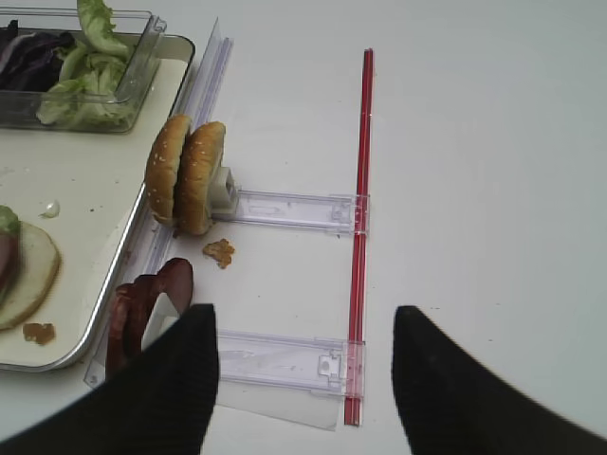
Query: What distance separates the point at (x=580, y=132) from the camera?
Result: It's about 0.449 m away.
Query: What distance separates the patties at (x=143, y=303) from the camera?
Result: It's about 0.295 m away.
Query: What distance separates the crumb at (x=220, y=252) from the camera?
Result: It's about 0.378 m away.
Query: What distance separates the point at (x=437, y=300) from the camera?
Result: It's about 0.354 m away.
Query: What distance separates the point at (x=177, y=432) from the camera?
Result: It's about 0.089 m away.
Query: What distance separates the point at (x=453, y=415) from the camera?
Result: It's about 0.076 m away.
